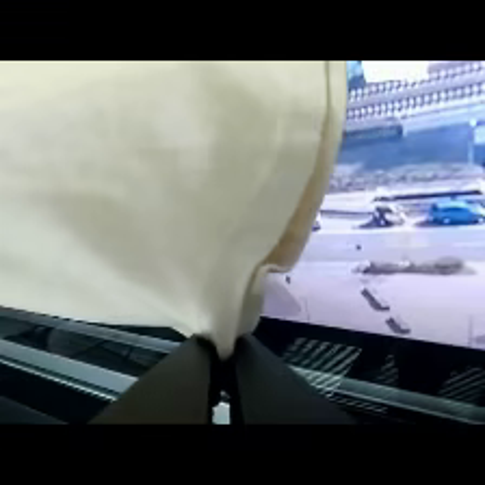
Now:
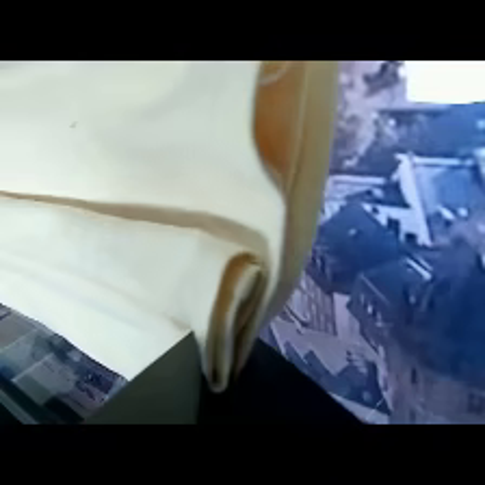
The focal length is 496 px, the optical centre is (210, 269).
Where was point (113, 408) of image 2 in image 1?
on the gripper
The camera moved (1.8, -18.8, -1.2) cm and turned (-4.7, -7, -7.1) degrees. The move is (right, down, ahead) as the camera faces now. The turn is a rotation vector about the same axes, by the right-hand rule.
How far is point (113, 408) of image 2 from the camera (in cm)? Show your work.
In image 1: it moves with the camera, so can't triangulate
Depth ≈ 10.4 cm
